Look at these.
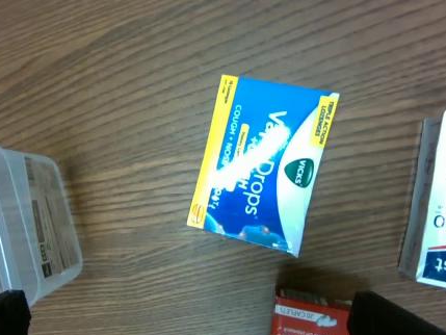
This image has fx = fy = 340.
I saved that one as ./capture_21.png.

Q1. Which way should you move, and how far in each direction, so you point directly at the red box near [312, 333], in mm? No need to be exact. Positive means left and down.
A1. -85, +111

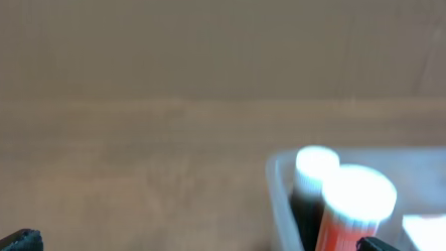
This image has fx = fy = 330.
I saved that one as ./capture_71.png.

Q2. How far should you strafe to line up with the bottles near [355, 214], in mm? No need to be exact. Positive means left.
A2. -75

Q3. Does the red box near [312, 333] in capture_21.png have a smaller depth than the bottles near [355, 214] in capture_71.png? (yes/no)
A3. No

